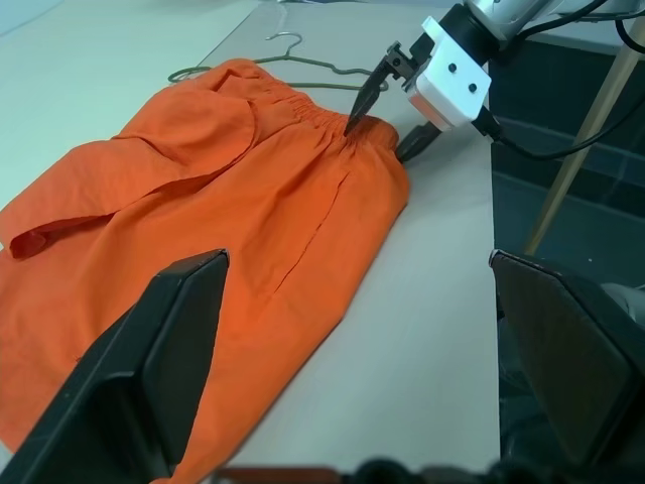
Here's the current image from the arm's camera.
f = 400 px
**What is the depth value of the surface at (476, 29)?**
29.8 centimetres.

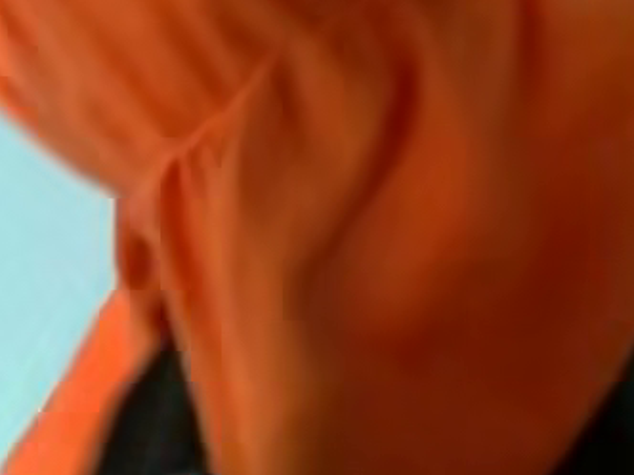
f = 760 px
**What is the depth value of the surface at (230, 94)?**
6.7 centimetres.

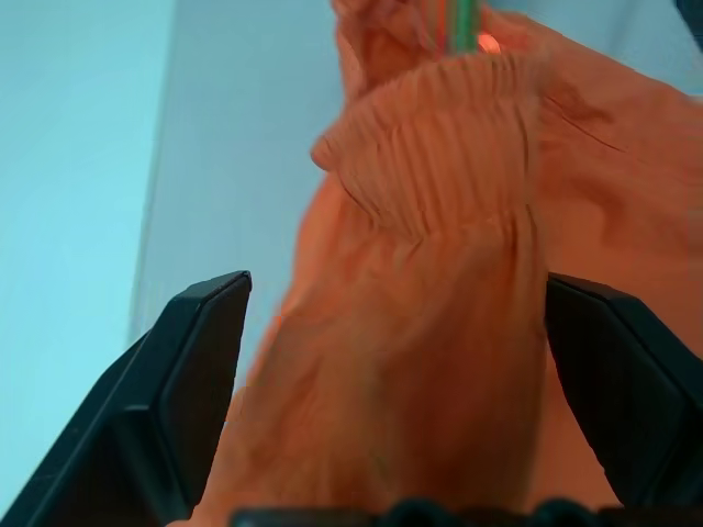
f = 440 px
**What is the depth value of the surface at (170, 437)?**
6.3 centimetres.

